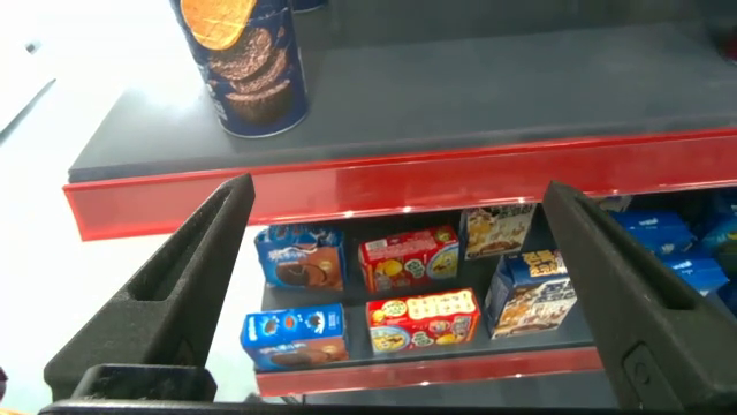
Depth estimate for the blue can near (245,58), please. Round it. That's 20 centimeters.
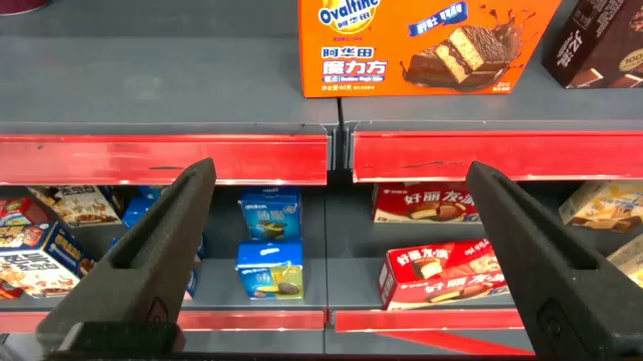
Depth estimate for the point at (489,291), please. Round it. That's 53 centimeters.
